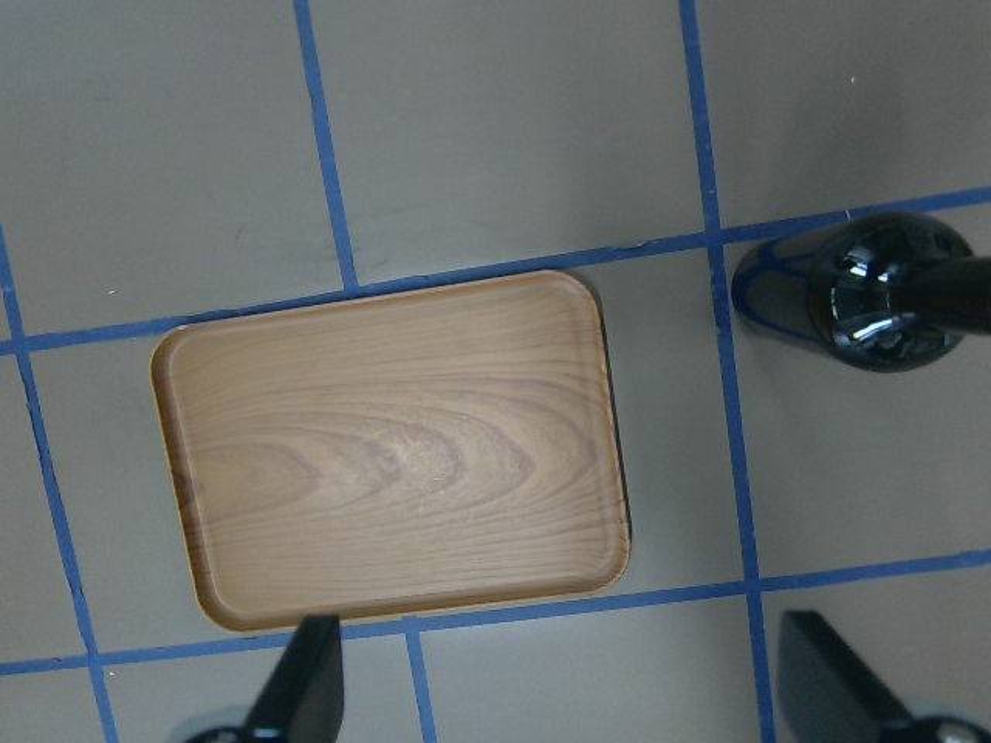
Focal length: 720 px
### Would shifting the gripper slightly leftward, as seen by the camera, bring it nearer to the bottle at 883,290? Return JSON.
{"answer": "no"}

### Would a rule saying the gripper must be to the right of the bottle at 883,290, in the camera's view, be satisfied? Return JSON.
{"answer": "no"}

